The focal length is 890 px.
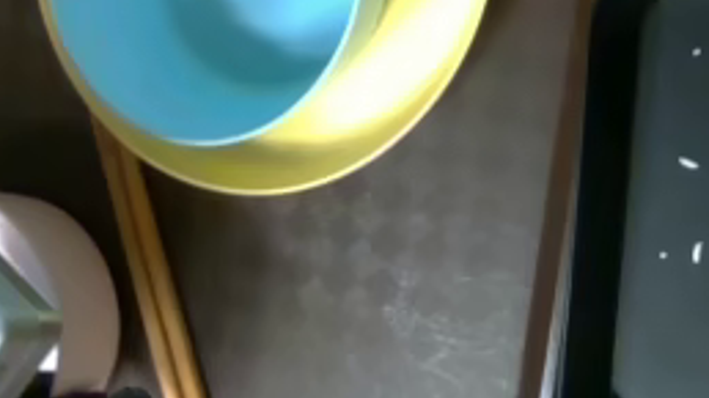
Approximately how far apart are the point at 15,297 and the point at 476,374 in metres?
0.15

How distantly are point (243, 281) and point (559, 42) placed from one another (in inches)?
6.03

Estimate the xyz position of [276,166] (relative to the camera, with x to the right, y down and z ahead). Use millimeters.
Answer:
(-27, -12, 327)

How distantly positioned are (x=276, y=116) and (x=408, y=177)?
0.05m

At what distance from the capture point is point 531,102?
0.970 feet

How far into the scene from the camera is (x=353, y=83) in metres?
0.32

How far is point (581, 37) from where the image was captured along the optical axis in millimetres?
284

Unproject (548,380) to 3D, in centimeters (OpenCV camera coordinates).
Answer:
(6.8, 6.3, 30.8)

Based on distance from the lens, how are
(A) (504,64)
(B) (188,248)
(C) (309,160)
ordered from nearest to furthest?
(A) (504,64)
(C) (309,160)
(B) (188,248)

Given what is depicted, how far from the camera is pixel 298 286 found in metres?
0.34

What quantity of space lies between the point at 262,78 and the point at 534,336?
0.443ft

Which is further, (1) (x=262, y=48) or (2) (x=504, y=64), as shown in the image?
(1) (x=262, y=48)

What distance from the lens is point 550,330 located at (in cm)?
30.4

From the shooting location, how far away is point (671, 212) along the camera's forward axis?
28.2 centimetres

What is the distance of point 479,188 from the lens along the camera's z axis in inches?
12.13

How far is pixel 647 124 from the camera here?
0.921 feet

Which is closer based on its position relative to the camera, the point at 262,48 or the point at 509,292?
the point at 509,292

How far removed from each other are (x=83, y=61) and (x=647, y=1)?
0.19 metres

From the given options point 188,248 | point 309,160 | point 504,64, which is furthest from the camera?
point 188,248

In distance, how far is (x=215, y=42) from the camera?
34.0cm

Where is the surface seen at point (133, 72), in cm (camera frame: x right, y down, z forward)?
(-7.7, -4.5, 32.2)

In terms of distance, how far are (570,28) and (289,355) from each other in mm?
163

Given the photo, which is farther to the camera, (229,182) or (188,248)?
(188,248)
